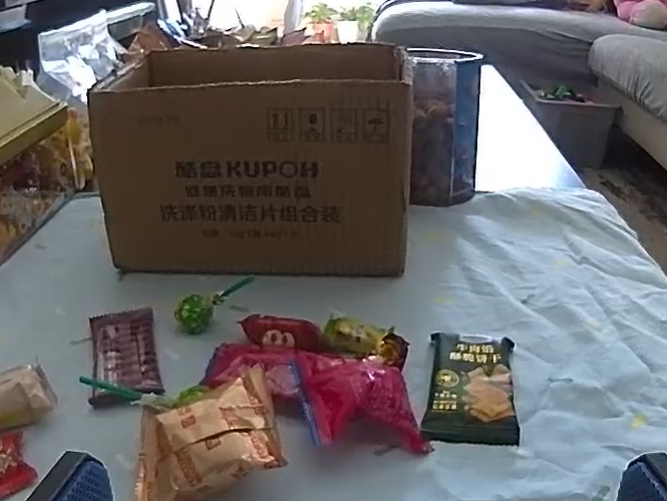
<question>What gripper opening do I need for the dark green packet at [469, 380]? [m] Return JSON.</question>
<answer>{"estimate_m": 0.046}</answer>
<question>At what distance from the camera does the dark green packet at [469, 380] appear? [m] Return JSON.</question>
<answer>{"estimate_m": 0.344}</answer>
<question>Quick one: depth of the green lollipop at [197, 307]? [m] Return JSON.</question>
<answer>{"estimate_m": 0.393}</answer>
<question>Estimate depth: the brown cardboard box at [242, 158]. [m] Return JSON.</question>
<answer>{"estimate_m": 0.415}</answer>
